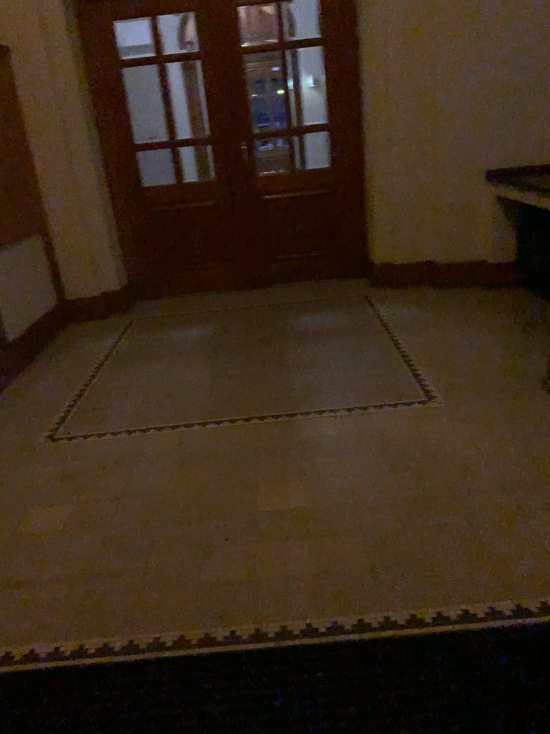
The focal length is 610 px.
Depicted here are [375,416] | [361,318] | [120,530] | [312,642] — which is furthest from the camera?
[361,318]

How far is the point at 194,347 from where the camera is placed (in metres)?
4.52

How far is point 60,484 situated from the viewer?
9.36 ft

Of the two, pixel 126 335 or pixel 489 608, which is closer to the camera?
pixel 489 608

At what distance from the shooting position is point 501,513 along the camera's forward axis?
2316mm

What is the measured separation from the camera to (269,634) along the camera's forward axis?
1.87m

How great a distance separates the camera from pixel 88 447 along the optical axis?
318cm

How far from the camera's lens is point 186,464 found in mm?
2902

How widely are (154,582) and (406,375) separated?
203 cm

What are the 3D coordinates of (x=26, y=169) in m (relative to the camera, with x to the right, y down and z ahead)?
(-1.88, -1.44, 4.63)

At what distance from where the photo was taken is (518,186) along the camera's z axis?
4684 millimetres

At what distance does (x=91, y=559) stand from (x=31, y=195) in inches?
132

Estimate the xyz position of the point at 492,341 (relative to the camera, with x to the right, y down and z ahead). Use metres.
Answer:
(1.43, -0.12, 4.00)

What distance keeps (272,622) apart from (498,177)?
4115 millimetres

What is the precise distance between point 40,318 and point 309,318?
6.91ft

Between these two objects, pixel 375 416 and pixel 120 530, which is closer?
pixel 120 530

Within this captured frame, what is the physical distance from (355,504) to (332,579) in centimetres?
45

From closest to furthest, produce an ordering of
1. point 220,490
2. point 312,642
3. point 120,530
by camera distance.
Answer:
point 312,642
point 120,530
point 220,490

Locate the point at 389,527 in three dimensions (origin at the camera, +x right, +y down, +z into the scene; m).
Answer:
(0.44, 0.64, 2.31)

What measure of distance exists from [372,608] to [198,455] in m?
1.29

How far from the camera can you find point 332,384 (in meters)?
3.62

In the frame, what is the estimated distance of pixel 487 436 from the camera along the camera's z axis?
2.87 m

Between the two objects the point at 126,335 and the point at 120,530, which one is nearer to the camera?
the point at 120,530
